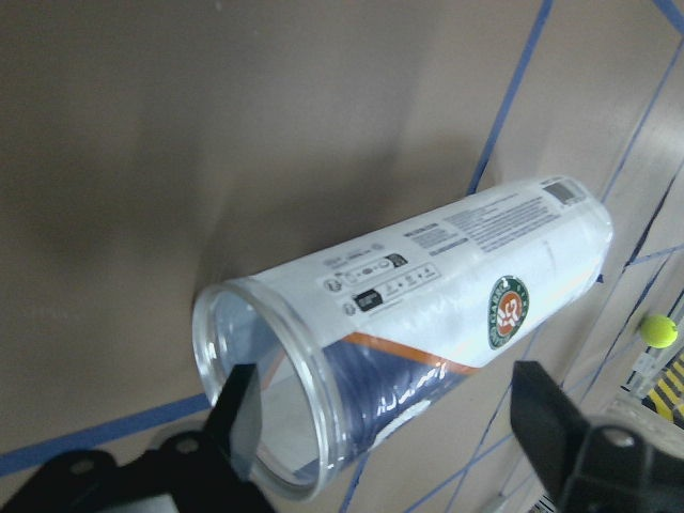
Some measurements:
Input: depth of the point at [108, 473]
[inches] Just the number.
Output: 3.8
Input: depth of the point at [467, 439]
[inches] Just the number.
Output: 20.4
Input: depth of the point at [283, 220]
[inches] Just the number.
Output: 7.6
Input: depth of the point at [135, 82]
[inches] Just the number.
Output: 5.2
Input: depth of the point at [143, 445]
[inches] Just the number.
Output: 7.8
Input: depth of the point at [577, 175]
[inches] Just the number.
Output: 15.1
Input: Report the point-to-point distance between the point at [135, 82] and the point at [467, 439]. [inches] Just the number.
Output: 19.2
